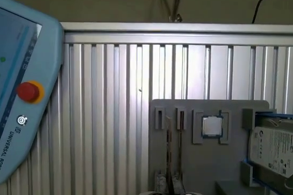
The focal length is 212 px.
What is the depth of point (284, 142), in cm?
27.2
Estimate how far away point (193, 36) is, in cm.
36.4
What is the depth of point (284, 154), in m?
0.27
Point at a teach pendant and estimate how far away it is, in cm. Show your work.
Position in the image: (7, 83)
Opposite edges: (22, 4), (22, 161)
Size in the image = 161 - 4 = 157 px
Real size ~ 25.3 cm
Depth = focal length * real size / size in the image = 212 * 25.3 / 157 = 34.2 cm
